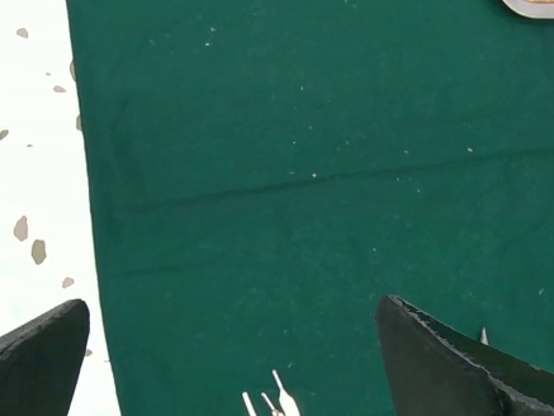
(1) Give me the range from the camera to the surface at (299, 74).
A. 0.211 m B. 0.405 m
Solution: B
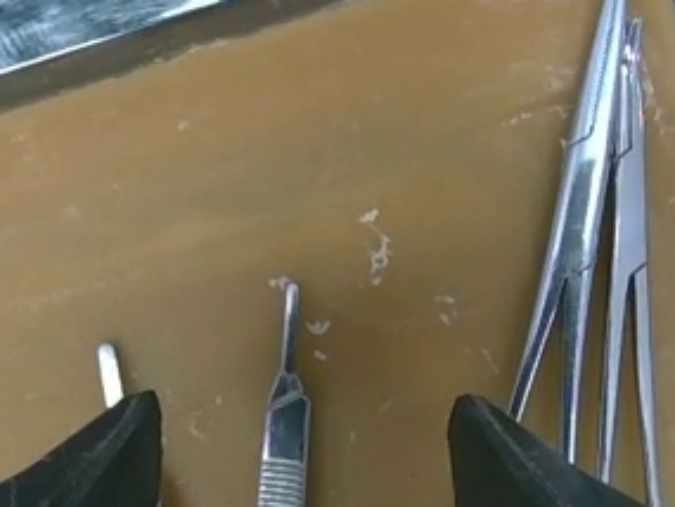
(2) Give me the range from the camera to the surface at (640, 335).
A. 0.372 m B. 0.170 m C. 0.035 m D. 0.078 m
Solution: B
